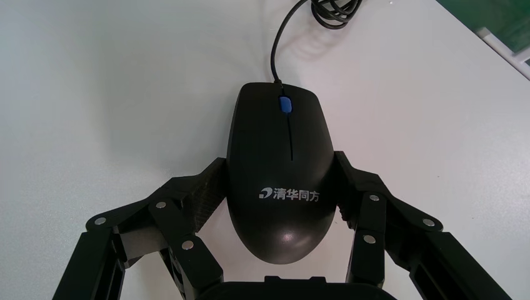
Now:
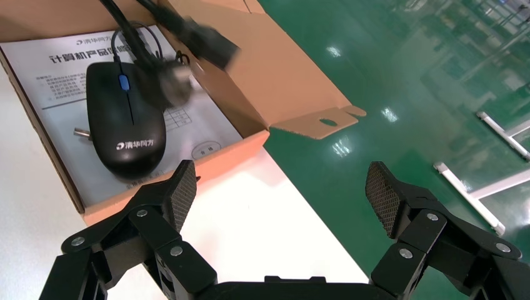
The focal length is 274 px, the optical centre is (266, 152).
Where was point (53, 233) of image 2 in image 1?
out of view
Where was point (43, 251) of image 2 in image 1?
out of view
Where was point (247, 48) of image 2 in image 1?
out of view
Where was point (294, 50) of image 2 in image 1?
out of view
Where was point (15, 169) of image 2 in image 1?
out of view
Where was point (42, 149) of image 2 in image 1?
out of view
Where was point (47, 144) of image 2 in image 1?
out of view
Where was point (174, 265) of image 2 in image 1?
on the gripper
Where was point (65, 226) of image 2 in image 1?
out of view
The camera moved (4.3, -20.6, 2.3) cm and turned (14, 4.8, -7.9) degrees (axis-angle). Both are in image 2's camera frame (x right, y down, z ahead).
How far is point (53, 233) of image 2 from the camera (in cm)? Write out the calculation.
In image 1: out of view, so can't triangulate
Depth by eye: about 21.4 cm
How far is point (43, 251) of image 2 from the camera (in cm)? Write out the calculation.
In image 1: out of view, so can't triangulate
Depth by eye: about 20.6 cm
